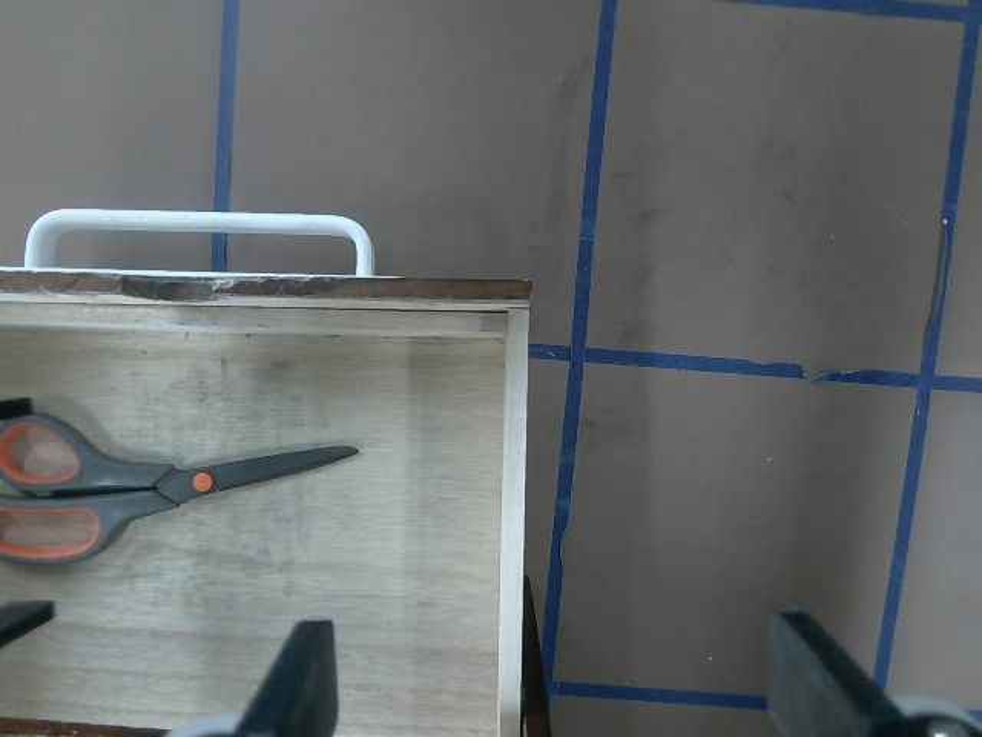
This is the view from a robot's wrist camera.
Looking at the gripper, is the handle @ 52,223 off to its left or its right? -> Left.
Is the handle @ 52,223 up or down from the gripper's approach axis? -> Up.
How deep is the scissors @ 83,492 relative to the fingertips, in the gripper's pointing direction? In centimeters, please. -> 20.0 centimeters.
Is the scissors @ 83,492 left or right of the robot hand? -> Left.
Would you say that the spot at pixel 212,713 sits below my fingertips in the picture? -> Yes.
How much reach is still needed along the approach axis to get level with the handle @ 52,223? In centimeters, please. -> 19.0 centimeters.
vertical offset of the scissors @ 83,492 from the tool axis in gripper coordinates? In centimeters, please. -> 2.3 centimeters down.
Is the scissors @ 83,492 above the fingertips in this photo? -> Yes.
